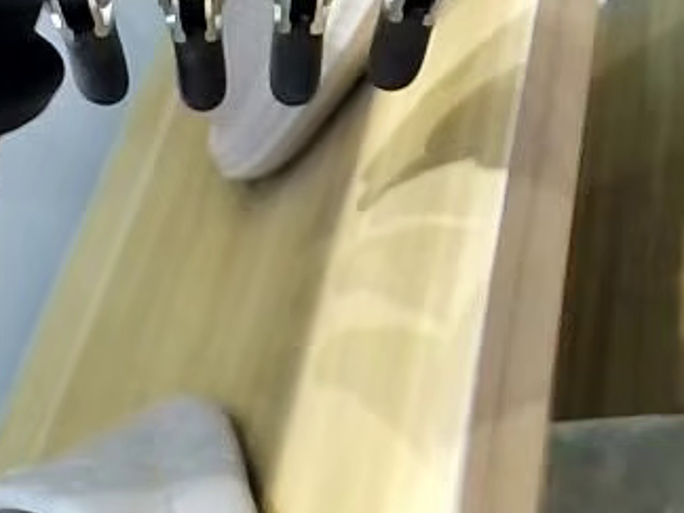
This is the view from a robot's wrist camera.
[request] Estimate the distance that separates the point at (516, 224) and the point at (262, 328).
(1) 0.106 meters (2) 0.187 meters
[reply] (1)
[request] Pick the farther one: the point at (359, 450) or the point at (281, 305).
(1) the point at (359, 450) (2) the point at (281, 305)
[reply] (2)
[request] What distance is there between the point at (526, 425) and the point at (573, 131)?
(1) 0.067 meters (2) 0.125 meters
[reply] (1)
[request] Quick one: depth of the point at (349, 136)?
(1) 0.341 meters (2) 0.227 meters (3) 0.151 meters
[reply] (2)
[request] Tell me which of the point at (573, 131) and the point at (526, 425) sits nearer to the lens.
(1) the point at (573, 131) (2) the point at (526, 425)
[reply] (2)
